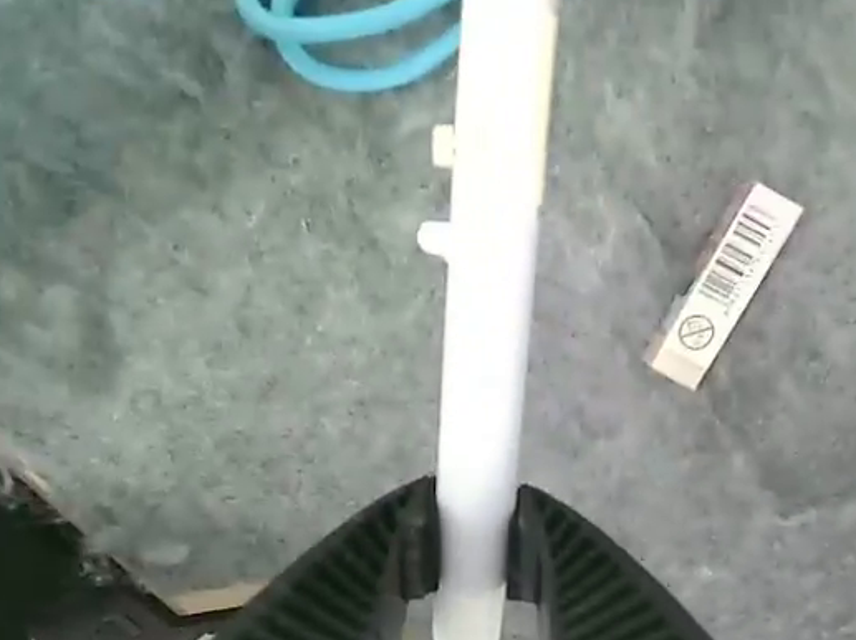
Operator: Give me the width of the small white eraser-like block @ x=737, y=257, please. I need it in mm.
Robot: Approximately 16mm.
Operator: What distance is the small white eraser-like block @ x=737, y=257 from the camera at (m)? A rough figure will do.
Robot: Looks like 0.21m.
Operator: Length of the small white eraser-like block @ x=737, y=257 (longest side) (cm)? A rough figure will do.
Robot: Around 6cm, longest side.
